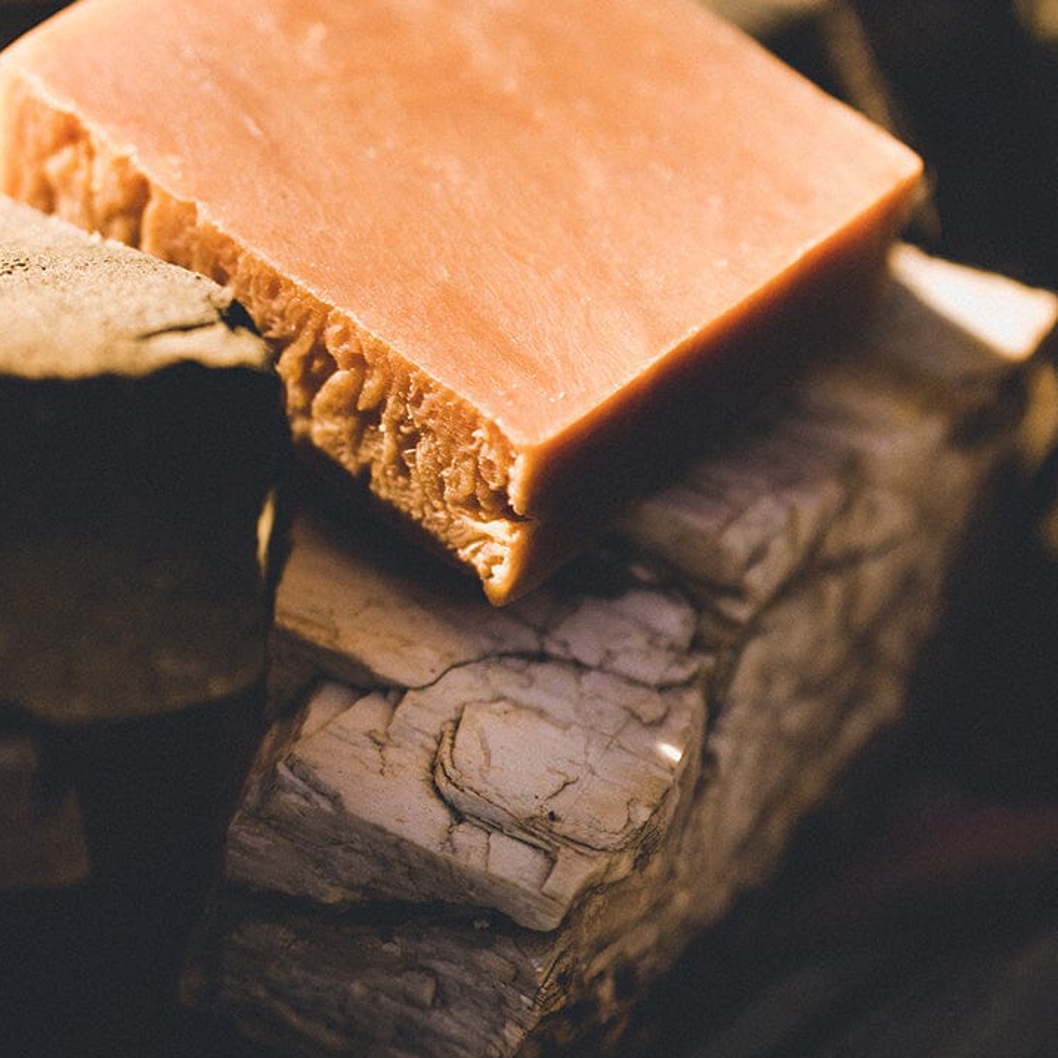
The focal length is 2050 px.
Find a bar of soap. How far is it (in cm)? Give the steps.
Location: (454, 183)
Edge pixels: (55, 21), (844, 314)
Apparent size = √((844 − 55)² + (314 − 21)²) = 842 px
True size ≈ 7.3 cm
Distance = focal length × true size / apparent size = 2050 × 7.3 / 842 = 17.8 cm
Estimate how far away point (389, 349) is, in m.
0.164
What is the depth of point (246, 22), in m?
0.183
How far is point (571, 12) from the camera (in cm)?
19.4
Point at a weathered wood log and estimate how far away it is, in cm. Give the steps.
Location: (600, 724)
Edge pixels: (251, 1035), (1057, 309)
Apparent size = √((1057 − 251)² + (1035 − 309)²) = 1085 px
True size ≈ 9.2 cm
Distance = focal length × true size / apparent size = 2050 × 9.2 / 1085 = 17.4 cm
